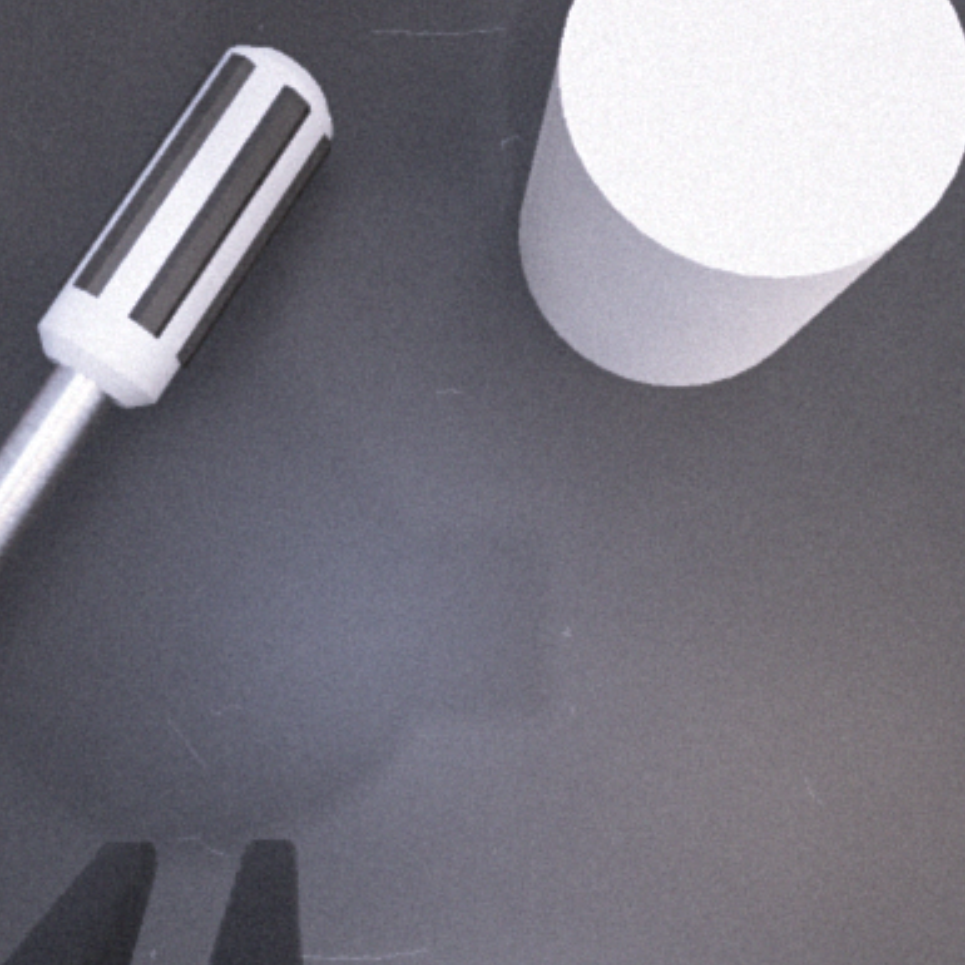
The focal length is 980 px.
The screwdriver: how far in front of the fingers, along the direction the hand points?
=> 5.0 centimetres
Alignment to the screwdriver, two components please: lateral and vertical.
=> left: 1.7 centimetres, then up: 5.1 centimetres
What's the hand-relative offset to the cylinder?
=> right: 6.3 centimetres, then up: 7.5 centimetres, then forward: 3.5 centimetres
